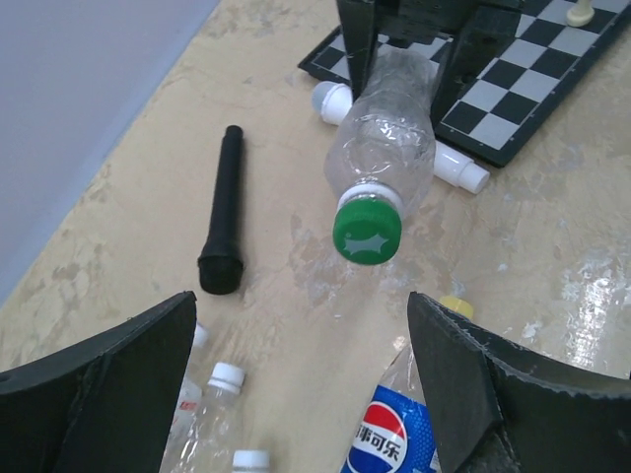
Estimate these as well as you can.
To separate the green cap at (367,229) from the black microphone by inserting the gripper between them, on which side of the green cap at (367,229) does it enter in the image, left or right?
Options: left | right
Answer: left
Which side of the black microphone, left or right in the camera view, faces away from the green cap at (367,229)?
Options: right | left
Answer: left
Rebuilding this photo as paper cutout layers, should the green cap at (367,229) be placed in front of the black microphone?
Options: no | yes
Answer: yes
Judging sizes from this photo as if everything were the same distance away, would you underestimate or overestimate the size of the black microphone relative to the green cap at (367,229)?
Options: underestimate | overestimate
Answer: underestimate
